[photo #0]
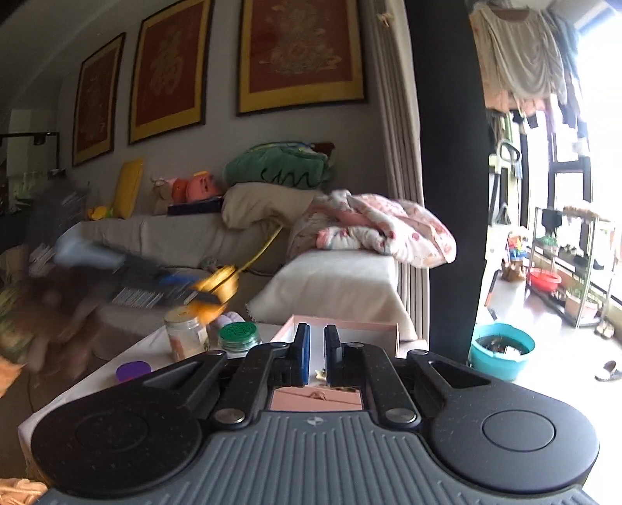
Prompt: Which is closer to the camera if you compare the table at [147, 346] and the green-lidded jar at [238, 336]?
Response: the green-lidded jar

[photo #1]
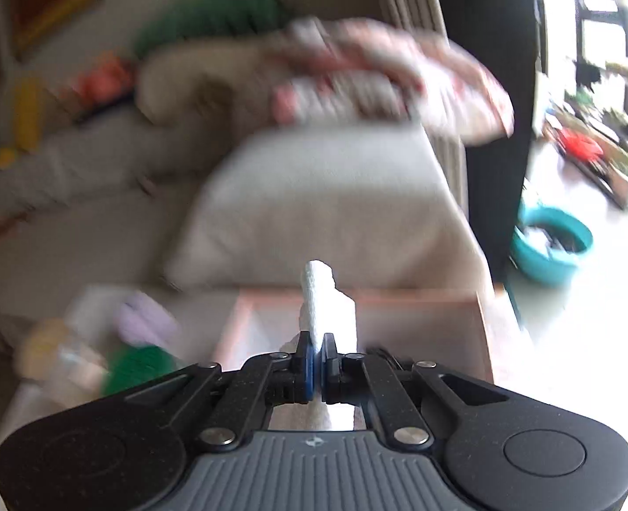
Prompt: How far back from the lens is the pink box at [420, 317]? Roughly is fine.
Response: 10 in

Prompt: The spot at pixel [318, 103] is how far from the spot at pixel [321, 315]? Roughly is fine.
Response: 14 in

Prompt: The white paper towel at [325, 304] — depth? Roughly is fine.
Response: 5 in

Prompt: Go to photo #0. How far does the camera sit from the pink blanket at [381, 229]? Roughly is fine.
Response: 28 in

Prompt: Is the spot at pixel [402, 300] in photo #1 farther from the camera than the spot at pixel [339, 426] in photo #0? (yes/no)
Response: yes

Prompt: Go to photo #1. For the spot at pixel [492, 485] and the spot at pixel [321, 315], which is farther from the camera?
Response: the spot at pixel [321, 315]

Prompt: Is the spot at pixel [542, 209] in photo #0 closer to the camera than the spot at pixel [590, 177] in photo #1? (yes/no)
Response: no

